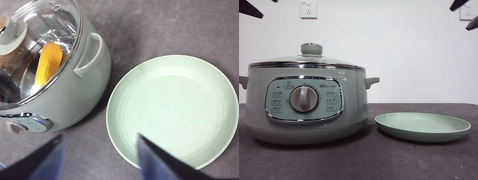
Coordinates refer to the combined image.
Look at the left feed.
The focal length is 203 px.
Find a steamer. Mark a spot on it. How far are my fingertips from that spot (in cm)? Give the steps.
Where the fingertips would meet: at (100, 138), depth ≈ 13.4 cm
Steamer: at (66, 82), depth ≈ 31.6 cm
Ahead = object depth - fingertip depth = 31.6 - 13.4 = 18.2 cm
Right of the fingertips ≈ -5.4 cm
Down from the fingertips ≈ -5.3 cm
Straight-line distance = √(ahead² + right² + down²) = √(18.2² + (-5.4)² + (-5.3)²) = 19.7 cm
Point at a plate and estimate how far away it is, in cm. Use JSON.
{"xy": [173, 109], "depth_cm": 33.9}
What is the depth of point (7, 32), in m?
0.328
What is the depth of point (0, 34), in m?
0.325
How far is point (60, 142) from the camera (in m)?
0.120
